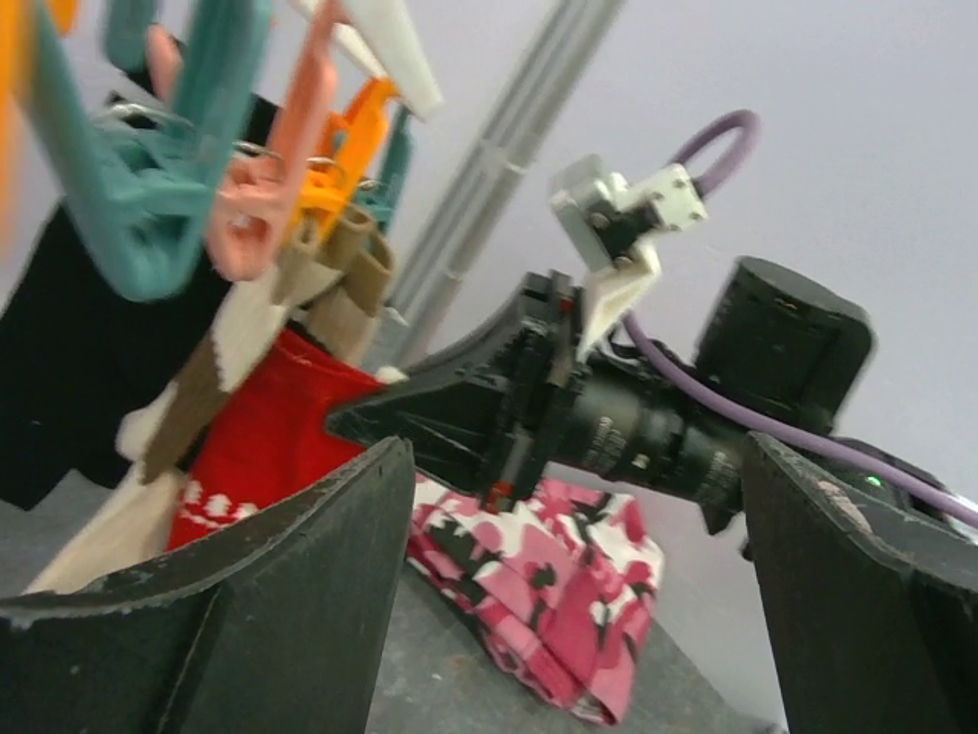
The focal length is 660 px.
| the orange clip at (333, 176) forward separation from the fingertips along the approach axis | 116 millimetres |
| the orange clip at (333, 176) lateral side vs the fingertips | left |
